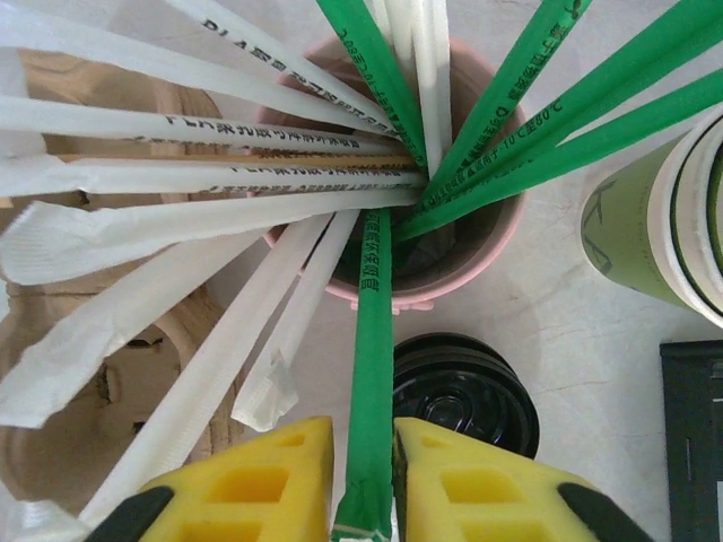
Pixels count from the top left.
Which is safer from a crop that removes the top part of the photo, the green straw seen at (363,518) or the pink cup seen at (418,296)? The green straw.
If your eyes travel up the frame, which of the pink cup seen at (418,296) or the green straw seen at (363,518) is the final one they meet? The pink cup.
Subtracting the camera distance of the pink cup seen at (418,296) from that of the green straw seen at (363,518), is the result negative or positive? Negative.
